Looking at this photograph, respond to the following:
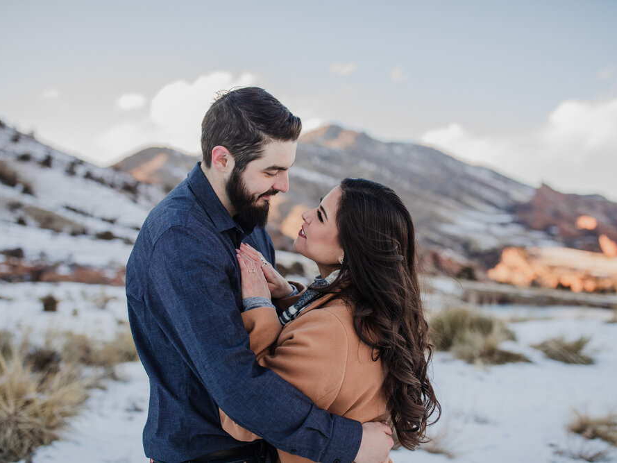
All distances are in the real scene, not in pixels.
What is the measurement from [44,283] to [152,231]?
809 centimetres

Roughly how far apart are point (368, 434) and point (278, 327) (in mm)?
518

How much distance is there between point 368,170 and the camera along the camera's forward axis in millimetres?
45707

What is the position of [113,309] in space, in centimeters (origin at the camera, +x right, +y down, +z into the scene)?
(-325, 131, 742)

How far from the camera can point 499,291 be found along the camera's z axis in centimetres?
1437

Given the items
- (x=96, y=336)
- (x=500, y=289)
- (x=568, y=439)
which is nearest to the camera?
(x=568, y=439)

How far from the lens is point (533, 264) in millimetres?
22953

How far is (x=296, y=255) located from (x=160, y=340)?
13421mm

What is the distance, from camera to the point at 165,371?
1660 mm

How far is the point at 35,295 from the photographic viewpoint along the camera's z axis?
7459mm

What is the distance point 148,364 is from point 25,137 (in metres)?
19.1

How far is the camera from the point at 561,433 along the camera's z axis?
426 centimetres

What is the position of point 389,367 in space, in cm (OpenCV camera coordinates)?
(32, 54, 172)

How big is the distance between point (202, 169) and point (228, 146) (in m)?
0.17

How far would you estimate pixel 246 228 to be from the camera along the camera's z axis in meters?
1.97

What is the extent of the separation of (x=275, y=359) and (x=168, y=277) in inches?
18.3

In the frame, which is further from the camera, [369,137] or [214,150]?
[369,137]

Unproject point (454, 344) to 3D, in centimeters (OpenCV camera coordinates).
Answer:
(229, 178, 682)

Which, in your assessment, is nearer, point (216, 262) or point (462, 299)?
point (216, 262)

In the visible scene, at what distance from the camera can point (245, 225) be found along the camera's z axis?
6.40 feet

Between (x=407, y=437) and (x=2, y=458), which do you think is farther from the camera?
(x=2, y=458)

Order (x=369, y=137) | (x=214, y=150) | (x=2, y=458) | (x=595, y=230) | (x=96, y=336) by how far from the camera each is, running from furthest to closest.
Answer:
(x=369, y=137) > (x=595, y=230) > (x=96, y=336) > (x=2, y=458) > (x=214, y=150)

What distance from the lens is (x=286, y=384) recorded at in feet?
4.80
